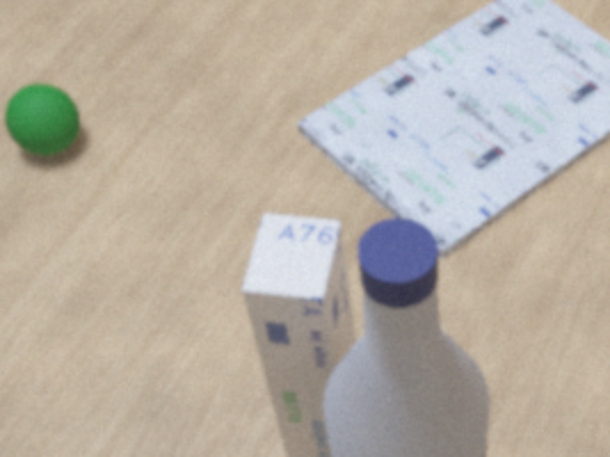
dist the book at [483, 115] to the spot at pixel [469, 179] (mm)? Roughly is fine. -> 66 millimetres
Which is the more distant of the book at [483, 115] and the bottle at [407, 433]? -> the book
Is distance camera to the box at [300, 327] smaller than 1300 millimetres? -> yes
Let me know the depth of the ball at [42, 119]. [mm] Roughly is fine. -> 829 millimetres
